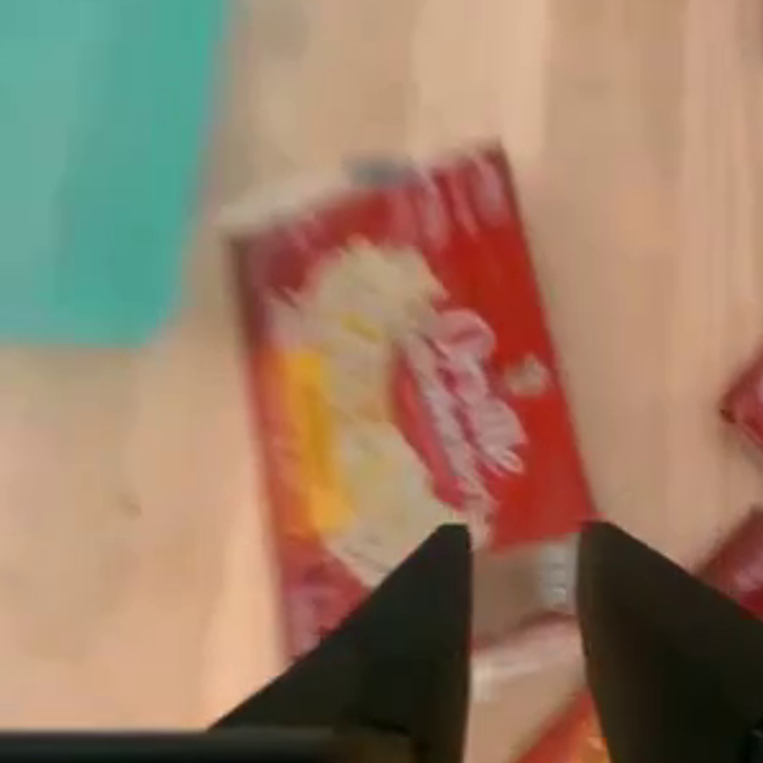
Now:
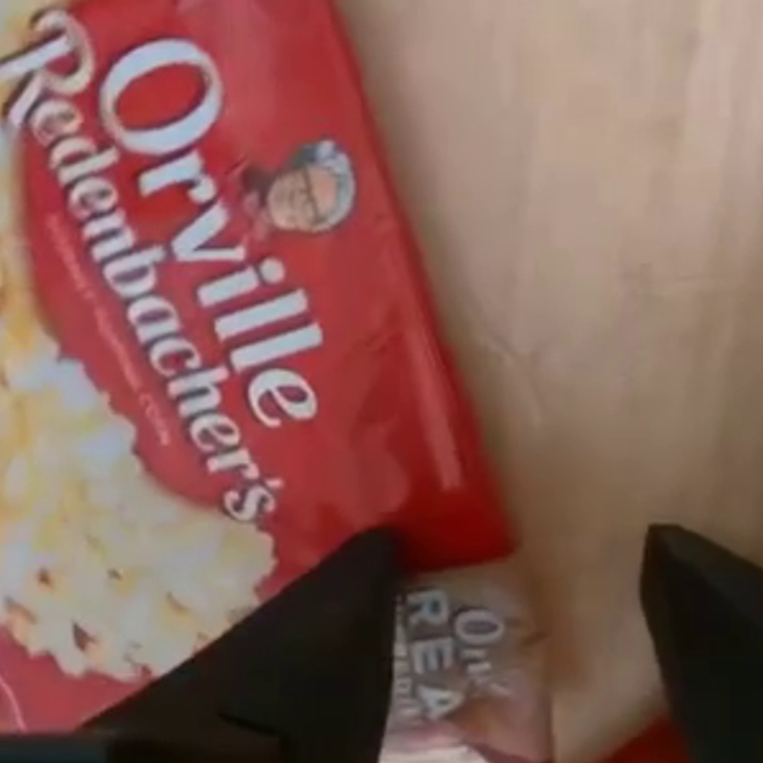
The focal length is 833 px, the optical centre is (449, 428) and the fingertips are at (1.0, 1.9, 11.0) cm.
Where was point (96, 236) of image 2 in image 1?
[425, 390]
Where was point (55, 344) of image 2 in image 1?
[399, 434]
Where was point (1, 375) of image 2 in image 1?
[362, 452]
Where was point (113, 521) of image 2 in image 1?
[412, 514]
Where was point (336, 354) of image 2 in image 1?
[533, 445]
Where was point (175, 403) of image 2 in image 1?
[452, 462]
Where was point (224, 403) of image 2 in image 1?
[476, 463]
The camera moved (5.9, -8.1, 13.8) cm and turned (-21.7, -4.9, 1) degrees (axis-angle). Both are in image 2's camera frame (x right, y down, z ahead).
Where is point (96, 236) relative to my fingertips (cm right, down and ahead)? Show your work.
In image 1: (425, 390)
Lens distortion: small
Corrected for the turn = (425, 390) rotated by (21.7, 4.9, -1) degrees = (495, 51)
Disparity in x = 495 - 96 = 399 px
Pixels from centre = 495 - 449 = 46 px
Depth = (focal length · move right - pixels from centre · move ahead) / disparity = (833 · 5.9 - 46 · 13.8) / 399 = (4914.7 - 634.8) / 399 = 4279.9 / 399 = 10.7 cm
Right of the camera = (x - centre x) · depth / focal length = (96 - 449) · 10.7 / 833 = -4.5 cm
Down from the camera = (y - centre y) · depth / focal length = (236 - 428) · 10.7 / 833 = -2.5 cm
Offset = (right, down, depth) - fingertips = (-4.5, -2.5, 10.7) - (1.0, 1.9, 11.0) = (-5.5, -4.4, -0.3) cm
If I closed now, would that point be between the fingertips? no
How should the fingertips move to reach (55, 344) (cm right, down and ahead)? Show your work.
In image 1: (399, 434)
Lens distortion: small
Corrected for the turn = (399, 434) rotated by (21.7, 4.9, -1) degrees = (467, 104)
Disparity in x = 467 - 55 = 412 px
Pixels from centre = 467 - 449 = 18 px
Depth = (focal length · move right - pixels from centre · move ahead) / disparity = (833 · 5.9 - 18 · 13.8) / 412 = (4914.7 - 248.4) / 412 = 4666.3 / 412 = 11.3 cm
Right of the camera = (x - centre x) · depth / focal length = (55 - 449) · 11.3 / 833 = -5.3 cm
Down from the camera = (y - centre y) · depth / focal length = (344 - 428) · 11.3 / 833 = -1.1 cm
Offset = (right, down, depth) - fingertips = (-5.3, -1.1, 11.3) - (1.0, 1.9, 11.0) = (-6.3, -3.0, 0.3) cm
If I closed now, would that point be between the fingertips? no
